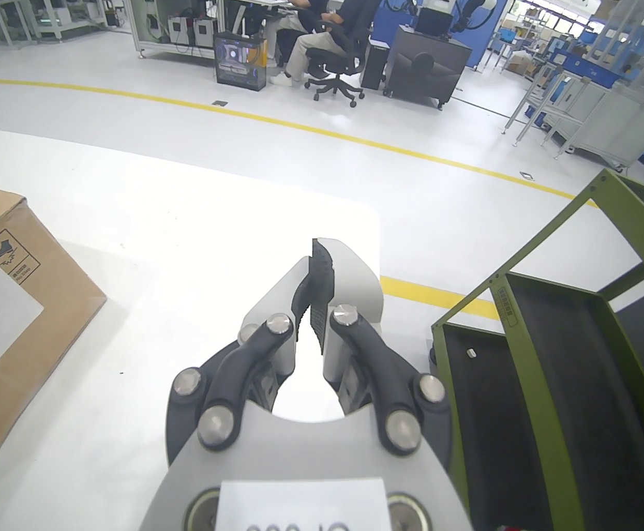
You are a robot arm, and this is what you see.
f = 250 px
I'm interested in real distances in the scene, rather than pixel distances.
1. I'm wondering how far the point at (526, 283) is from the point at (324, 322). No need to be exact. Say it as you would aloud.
seven hundred ninety-five millimetres
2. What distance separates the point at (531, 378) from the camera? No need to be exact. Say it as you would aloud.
five hundred nine millimetres
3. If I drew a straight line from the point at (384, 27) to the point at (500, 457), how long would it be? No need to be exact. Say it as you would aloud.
four thousand four hundred thirteen millimetres
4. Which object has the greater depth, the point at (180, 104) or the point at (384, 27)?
the point at (384, 27)
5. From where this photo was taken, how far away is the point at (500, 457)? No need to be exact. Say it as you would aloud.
six hundred forty-eight millimetres
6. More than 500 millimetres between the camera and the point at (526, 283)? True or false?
true
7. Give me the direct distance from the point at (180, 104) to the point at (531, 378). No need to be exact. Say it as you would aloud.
two thousand seven hundred sixty millimetres
